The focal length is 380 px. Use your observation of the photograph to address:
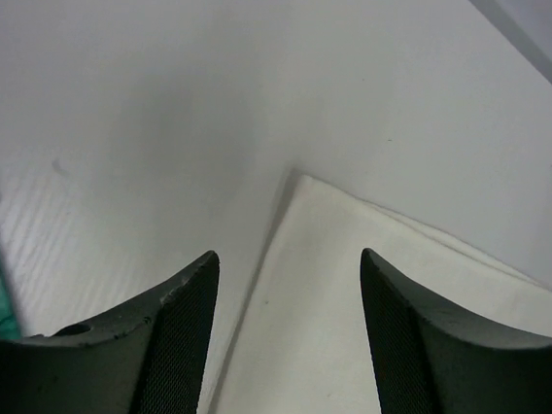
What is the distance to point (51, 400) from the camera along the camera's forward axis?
5.3 centimetres

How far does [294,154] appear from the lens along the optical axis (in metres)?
0.223

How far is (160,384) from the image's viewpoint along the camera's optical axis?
8.4 cm

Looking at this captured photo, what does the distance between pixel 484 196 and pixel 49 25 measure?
300 millimetres

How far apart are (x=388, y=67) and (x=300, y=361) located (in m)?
0.196

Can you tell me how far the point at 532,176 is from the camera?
316mm

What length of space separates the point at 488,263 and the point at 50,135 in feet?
1.021

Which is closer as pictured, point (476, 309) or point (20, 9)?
point (20, 9)

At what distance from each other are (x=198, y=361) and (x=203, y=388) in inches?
4.27

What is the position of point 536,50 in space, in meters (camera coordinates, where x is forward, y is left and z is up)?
(0.305, -0.217, 0.131)

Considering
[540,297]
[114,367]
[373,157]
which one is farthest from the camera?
[540,297]

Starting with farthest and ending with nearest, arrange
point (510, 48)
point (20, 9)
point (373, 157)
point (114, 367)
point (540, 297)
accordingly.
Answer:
1. point (540, 297)
2. point (510, 48)
3. point (373, 157)
4. point (20, 9)
5. point (114, 367)

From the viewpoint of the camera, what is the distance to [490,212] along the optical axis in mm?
297

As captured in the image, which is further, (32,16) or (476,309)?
(476,309)

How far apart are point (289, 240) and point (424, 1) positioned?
187 millimetres

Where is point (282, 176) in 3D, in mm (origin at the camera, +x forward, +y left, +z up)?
(220, -4, 18)

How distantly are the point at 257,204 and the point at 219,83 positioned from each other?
6.8cm

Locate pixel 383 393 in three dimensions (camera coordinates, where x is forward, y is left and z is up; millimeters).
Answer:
(108, -31, -54)

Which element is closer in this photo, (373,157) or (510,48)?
(373,157)

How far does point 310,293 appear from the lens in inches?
9.19

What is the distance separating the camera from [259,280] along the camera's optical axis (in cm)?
21.9

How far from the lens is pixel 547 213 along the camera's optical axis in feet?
1.076

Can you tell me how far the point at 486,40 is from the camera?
11.05 inches
